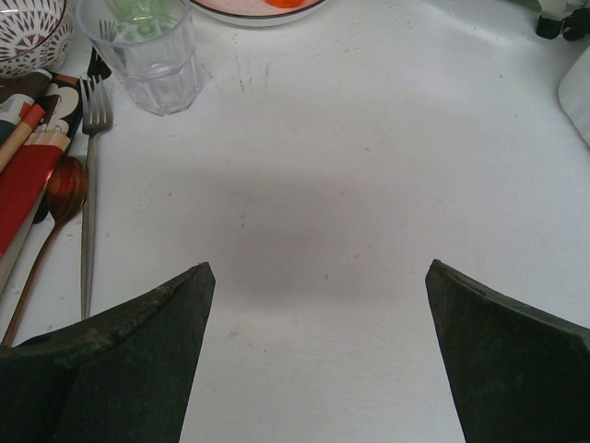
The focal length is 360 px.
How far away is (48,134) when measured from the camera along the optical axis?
0.30 meters

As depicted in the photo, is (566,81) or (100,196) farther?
(566,81)

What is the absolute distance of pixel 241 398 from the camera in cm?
25.0

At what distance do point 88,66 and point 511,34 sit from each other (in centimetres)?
45.1

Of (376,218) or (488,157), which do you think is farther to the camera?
(488,157)

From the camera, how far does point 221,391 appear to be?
0.25m

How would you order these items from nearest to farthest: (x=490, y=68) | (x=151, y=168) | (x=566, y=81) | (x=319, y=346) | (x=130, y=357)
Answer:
(x=130, y=357) < (x=319, y=346) < (x=151, y=168) < (x=566, y=81) < (x=490, y=68)

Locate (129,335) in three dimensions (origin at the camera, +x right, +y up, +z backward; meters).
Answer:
(-0.037, -0.025, -0.079)

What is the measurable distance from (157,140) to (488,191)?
11.90 inches

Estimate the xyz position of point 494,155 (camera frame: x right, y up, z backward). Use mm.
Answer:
(187, 63, -337)

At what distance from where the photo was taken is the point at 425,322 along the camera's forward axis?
10.80 inches

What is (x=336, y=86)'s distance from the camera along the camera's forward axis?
1.180 feet

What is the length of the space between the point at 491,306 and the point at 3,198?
1.096 feet

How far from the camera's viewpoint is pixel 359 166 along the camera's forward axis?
0.33 metres

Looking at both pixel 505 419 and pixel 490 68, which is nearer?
pixel 505 419

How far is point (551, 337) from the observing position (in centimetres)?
7.3

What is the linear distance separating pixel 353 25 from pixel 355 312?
30.8 cm

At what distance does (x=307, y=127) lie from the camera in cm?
33.9

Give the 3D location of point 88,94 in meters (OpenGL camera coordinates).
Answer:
(-0.195, 0.121, -0.337)

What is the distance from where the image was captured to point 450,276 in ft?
0.39

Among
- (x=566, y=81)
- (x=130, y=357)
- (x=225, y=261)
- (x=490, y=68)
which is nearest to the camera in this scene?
(x=130, y=357)

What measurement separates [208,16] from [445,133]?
0.28 meters

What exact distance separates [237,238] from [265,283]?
0.144ft
